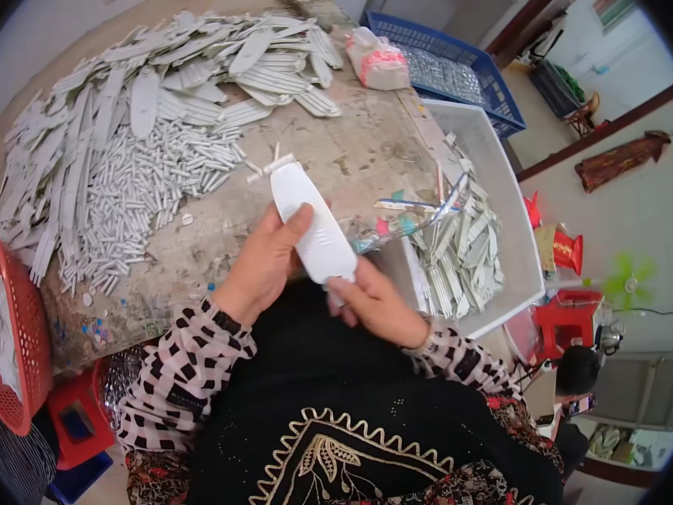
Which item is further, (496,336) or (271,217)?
(496,336)

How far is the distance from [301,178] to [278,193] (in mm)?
28

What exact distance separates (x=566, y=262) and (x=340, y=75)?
1763mm

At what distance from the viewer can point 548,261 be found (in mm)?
1271

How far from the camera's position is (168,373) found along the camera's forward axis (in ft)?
0.636

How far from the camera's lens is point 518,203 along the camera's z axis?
87.7 cm

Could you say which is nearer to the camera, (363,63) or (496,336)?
(363,63)

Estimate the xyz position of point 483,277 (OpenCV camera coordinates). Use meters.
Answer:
(0.574, 0.097, 0.891)

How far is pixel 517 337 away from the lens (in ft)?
4.627

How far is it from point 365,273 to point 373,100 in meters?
0.364

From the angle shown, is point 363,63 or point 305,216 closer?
point 305,216

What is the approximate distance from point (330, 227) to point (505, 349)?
1.660 metres

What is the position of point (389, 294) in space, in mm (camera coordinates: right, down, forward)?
(58, 47, 280)

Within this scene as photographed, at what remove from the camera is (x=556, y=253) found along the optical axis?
126.5cm

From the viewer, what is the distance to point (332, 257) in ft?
0.910

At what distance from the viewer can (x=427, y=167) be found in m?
0.441

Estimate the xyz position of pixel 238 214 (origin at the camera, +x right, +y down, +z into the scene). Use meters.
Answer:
(-0.143, -0.056, 0.355)

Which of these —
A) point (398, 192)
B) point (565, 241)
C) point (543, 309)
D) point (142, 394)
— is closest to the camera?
point (142, 394)

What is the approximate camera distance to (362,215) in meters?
0.393

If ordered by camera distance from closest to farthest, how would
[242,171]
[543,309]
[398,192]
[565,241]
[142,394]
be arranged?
[142,394] < [242,171] < [398,192] < [565,241] < [543,309]

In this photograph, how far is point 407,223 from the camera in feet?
1.342

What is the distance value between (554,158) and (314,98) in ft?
6.338

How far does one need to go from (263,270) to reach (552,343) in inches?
76.69
